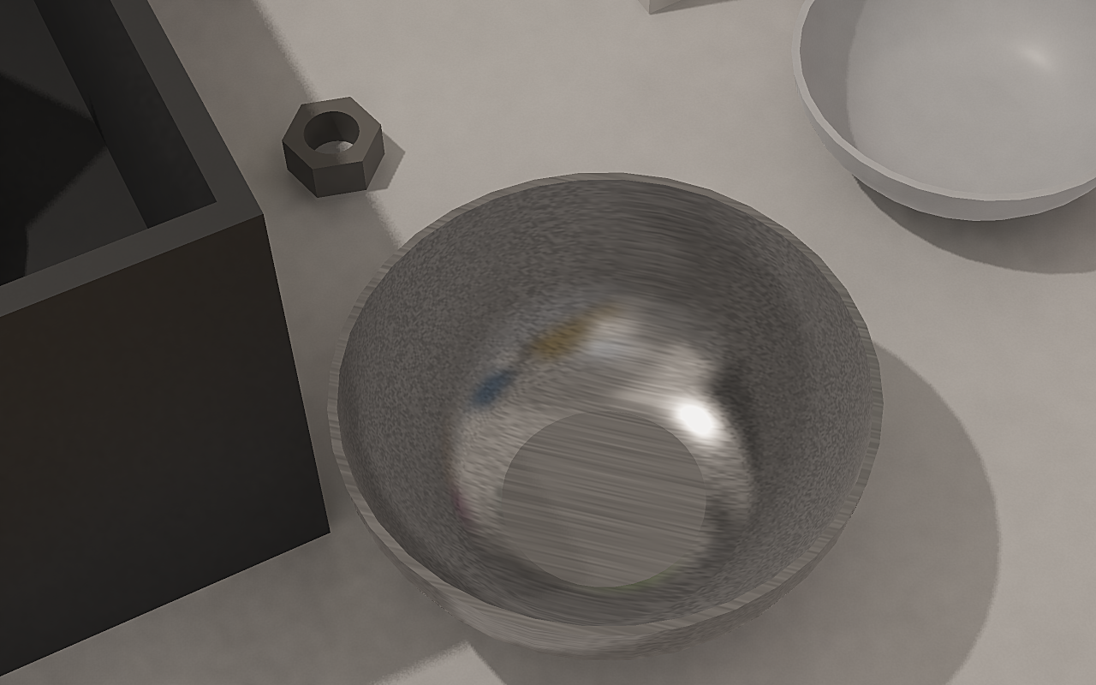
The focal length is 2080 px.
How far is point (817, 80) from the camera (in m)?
0.773
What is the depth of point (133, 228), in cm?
76.3
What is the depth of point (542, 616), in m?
0.659
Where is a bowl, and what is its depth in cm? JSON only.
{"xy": [604, 413], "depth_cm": 71.1}
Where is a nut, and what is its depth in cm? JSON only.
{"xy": [327, 128], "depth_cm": 78.2}
